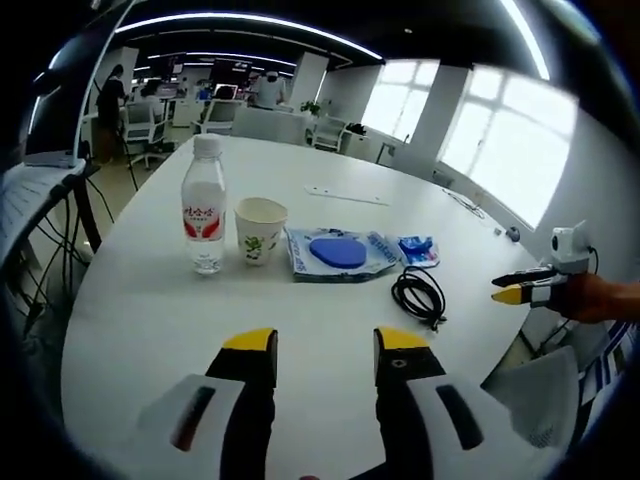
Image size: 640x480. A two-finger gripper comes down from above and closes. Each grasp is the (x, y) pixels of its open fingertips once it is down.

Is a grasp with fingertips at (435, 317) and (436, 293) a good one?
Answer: No

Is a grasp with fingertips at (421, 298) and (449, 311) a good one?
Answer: Yes

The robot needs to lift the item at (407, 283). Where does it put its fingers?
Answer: [[419, 295], [451, 313]]

